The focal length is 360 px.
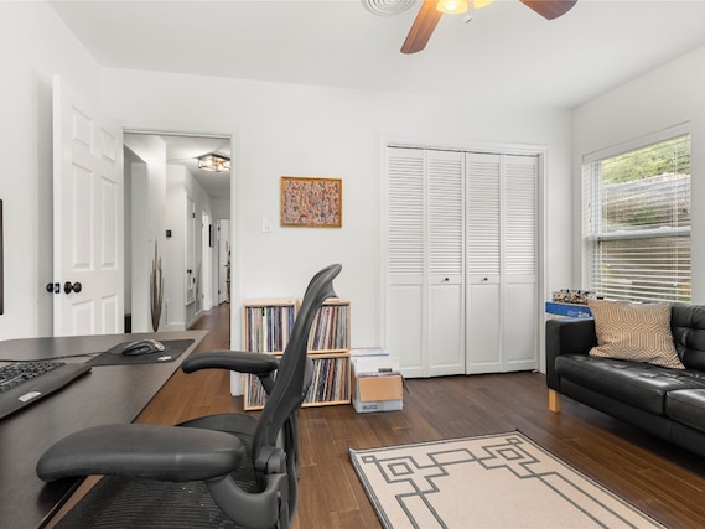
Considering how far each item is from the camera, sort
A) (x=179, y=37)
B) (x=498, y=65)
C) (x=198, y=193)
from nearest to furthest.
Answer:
(x=179, y=37) < (x=498, y=65) < (x=198, y=193)

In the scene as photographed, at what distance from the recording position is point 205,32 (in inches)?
90.9

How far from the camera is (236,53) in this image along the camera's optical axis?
2555 millimetres

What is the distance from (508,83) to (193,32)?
96.1 inches

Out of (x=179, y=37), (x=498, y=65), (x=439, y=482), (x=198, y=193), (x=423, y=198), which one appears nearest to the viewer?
(x=439, y=482)

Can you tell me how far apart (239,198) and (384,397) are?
189cm

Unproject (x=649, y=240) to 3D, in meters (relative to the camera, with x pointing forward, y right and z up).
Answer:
(3.01, 2.38, 0.19)

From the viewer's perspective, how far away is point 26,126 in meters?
1.82

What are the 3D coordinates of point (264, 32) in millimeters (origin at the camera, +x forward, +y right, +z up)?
(2328, -571, 1494)

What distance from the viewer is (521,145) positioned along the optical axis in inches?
139

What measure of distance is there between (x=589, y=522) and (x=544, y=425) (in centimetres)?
95

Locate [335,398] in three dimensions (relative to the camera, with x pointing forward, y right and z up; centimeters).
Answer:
(277, -14, -102)

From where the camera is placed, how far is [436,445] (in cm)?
214

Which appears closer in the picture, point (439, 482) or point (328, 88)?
point (439, 482)

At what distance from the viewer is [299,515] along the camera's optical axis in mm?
1520

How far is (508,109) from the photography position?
3497mm

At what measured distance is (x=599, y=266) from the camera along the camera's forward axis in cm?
344

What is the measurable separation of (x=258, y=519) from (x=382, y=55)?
280 cm

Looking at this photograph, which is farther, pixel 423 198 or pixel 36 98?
pixel 423 198

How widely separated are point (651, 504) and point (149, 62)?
12.9ft

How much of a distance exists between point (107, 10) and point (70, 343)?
6.40 feet

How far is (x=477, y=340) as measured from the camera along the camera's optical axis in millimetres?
3488

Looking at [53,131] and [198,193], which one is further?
[198,193]
